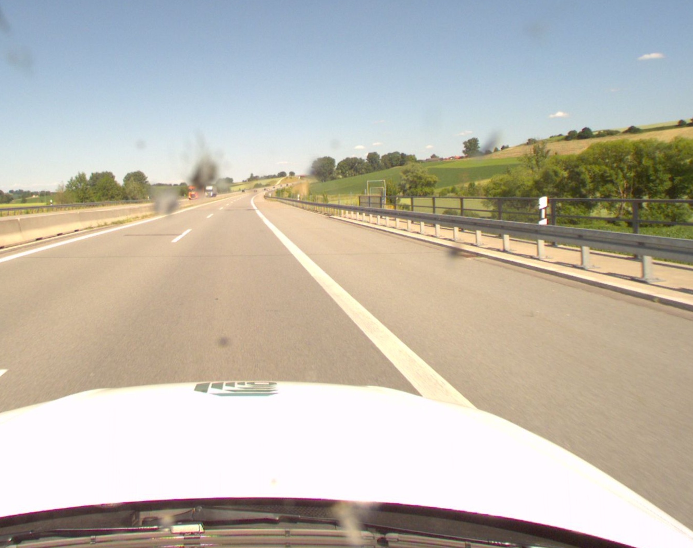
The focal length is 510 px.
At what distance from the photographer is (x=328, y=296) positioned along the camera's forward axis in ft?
25.4

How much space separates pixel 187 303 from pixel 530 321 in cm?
428

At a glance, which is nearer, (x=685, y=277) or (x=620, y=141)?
(x=685, y=277)

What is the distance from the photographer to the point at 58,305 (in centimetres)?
648

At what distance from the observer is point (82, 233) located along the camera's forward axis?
742 inches

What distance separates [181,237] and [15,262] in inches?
280

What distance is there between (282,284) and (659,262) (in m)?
6.72

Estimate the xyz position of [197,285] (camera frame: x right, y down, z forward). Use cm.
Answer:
(-252, 23, 832)

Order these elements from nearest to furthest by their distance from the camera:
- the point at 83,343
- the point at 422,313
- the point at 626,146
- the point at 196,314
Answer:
1. the point at 83,343
2. the point at 196,314
3. the point at 422,313
4. the point at 626,146

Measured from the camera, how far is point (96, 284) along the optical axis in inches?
320

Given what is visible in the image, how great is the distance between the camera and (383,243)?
1555 cm

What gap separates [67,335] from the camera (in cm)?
517

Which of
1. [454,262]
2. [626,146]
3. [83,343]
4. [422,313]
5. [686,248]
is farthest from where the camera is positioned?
[626,146]

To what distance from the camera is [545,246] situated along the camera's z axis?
13160 millimetres

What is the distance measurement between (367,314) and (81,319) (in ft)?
11.6

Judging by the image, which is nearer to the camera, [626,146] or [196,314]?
[196,314]

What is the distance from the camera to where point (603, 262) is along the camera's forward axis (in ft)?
35.0

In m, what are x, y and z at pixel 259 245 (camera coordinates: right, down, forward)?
(-2.64, -0.80, 14.83)

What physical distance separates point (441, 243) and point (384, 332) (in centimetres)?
936

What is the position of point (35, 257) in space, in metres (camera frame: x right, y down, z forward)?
(-7.82, -0.28, 11.50)

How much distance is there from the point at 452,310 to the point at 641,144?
3537 inches

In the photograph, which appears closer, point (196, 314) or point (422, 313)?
point (196, 314)

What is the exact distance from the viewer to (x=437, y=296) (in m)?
7.96
